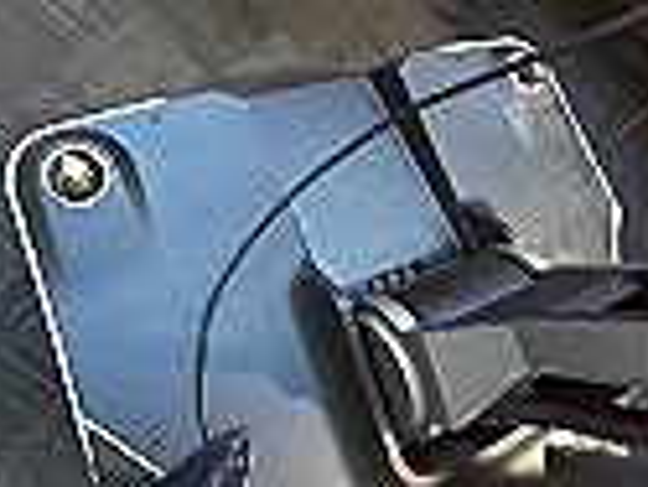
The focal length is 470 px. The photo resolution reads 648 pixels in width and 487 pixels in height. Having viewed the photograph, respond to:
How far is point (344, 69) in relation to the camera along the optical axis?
0.851m

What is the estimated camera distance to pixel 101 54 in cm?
70.1

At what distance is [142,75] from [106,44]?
0.069 metres

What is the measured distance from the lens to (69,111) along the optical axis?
0.672m

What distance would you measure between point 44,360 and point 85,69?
427mm

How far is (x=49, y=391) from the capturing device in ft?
1.967

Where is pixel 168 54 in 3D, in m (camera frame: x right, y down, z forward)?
(-0.247, -0.301, 0.736)

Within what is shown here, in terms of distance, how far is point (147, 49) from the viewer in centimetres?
72.6

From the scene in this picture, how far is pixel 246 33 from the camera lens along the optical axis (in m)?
0.789

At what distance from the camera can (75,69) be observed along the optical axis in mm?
684

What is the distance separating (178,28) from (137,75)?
0.107 metres

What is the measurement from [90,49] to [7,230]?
0.299 metres

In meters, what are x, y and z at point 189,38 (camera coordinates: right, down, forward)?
(-0.218, -0.331, 0.751)

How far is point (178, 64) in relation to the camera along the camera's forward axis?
740mm

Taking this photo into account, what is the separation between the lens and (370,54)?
0.869 meters

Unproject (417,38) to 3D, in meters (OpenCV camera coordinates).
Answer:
(0.178, -0.394, 0.912)
